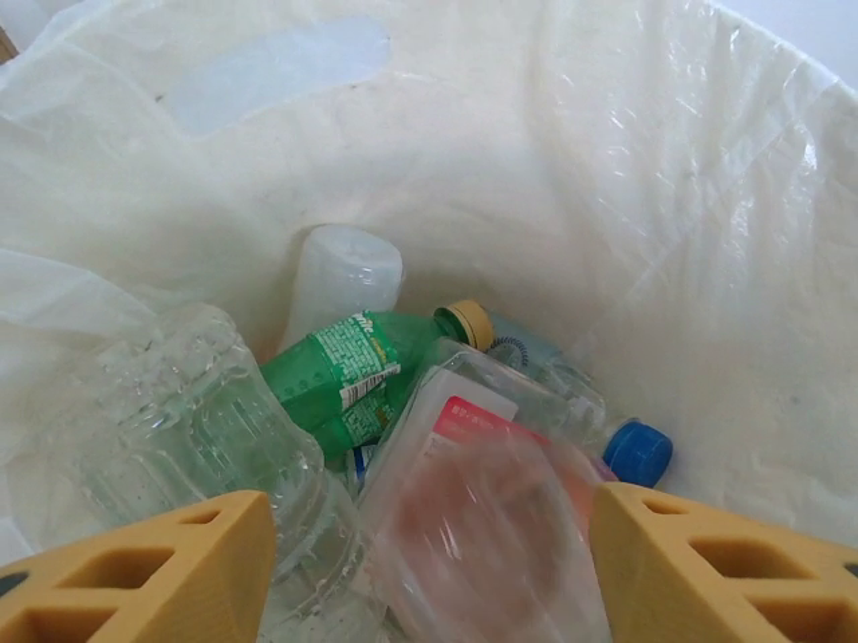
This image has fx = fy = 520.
Prompt: The pale liner located at 603,201 stays where it is. Does the green bottle located at 342,375 need to be moved left or right to reach it?
Response: right

Prompt: The gripper should line up with the pale liner located at 603,201. Does that mean moving down or up in the image?
Response: up

Prompt: When the pale liner located at 603,201 is moved to the green bottle located at 342,375, is the motion up or down in the image?
Response: down

